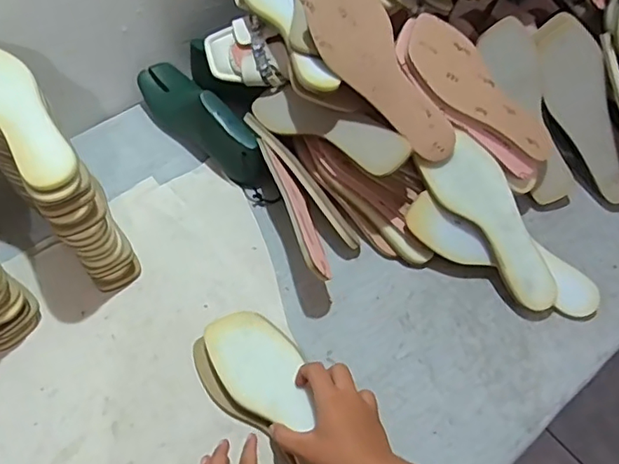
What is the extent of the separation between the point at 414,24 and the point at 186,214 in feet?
1.18

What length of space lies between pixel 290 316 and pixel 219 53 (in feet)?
1.20

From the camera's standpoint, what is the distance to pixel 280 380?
56.3 cm

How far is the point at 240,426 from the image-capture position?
1.820 feet

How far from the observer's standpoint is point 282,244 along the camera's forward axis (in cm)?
69.5

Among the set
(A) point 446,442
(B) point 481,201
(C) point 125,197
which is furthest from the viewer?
(C) point 125,197

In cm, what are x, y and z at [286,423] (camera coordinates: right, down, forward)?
(-2.3, 19.2, 53.8)

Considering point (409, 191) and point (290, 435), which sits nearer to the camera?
point (290, 435)

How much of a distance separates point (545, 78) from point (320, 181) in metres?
0.32

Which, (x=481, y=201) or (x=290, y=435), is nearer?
(x=290, y=435)

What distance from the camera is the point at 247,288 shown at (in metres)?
0.65

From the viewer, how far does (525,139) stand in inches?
26.09

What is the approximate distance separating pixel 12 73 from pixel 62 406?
0.36 meters

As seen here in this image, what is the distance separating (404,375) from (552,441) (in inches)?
36.13

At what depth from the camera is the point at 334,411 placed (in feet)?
1.68

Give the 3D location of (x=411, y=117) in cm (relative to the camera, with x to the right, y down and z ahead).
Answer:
(11.6, -13.2, 62.5)

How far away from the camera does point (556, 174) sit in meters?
0.73

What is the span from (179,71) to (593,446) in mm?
1235

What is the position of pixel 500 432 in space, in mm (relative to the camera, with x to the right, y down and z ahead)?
(200, 210, 576)

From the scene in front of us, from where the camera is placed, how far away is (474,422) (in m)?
0.58

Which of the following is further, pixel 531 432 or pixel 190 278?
pixel 190 278

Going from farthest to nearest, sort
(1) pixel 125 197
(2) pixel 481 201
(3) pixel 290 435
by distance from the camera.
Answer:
(1) pixel 125 197 > (2) pixel 481 201 > (3) pixel 290 435

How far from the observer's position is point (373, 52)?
0.61 m
